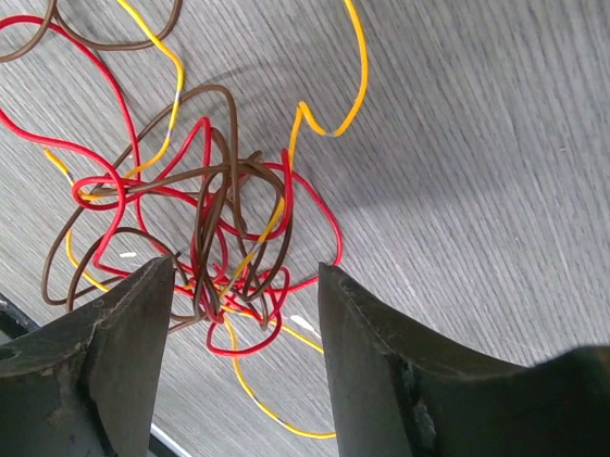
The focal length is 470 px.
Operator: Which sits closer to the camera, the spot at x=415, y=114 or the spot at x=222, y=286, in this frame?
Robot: spot at x=415, y=114
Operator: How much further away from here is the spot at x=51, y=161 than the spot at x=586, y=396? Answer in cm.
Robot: 13.6
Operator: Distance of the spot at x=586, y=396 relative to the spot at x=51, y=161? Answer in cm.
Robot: 18.6
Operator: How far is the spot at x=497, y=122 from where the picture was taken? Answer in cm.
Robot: 14.5
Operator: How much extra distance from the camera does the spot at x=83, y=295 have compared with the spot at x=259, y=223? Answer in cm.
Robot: 3.8
